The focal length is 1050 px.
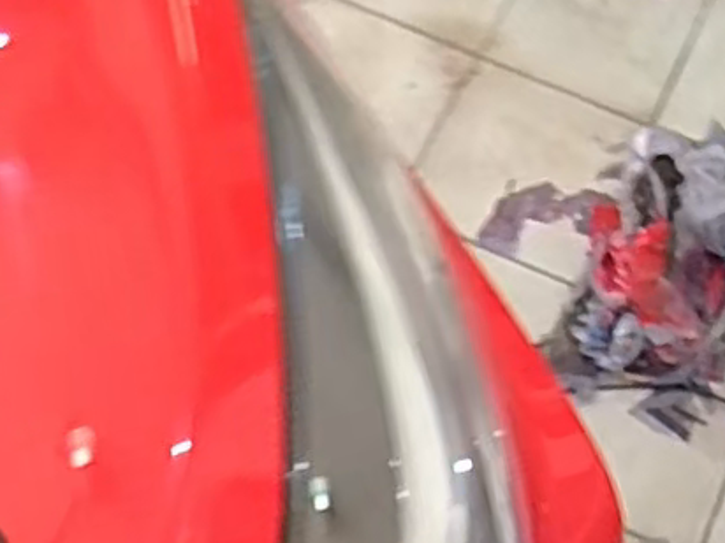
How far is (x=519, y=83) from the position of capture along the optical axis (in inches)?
63.09

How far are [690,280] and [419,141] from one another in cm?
46.3

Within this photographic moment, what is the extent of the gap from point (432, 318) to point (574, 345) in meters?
0.814

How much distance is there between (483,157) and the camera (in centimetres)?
159.9

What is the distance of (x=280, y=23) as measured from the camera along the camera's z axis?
0.641 meters

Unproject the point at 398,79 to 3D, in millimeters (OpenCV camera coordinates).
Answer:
(58, -290, 1613)

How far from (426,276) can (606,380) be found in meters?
0.799

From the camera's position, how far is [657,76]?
159.4cm

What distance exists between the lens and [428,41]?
1.612 meters

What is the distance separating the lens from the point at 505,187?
1564mm

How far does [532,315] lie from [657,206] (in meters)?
0.230

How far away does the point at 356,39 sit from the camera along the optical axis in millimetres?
1629

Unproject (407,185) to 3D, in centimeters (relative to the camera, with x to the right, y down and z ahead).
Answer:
(3.1, -5.6, 69.6)

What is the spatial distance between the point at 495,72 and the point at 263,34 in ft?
3.375

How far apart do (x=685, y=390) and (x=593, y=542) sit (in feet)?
2.656

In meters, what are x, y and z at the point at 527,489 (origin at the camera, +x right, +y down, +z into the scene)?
(0.093, 0.124, 0.589)

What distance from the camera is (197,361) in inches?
23.02

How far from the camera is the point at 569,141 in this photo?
5.140 ft
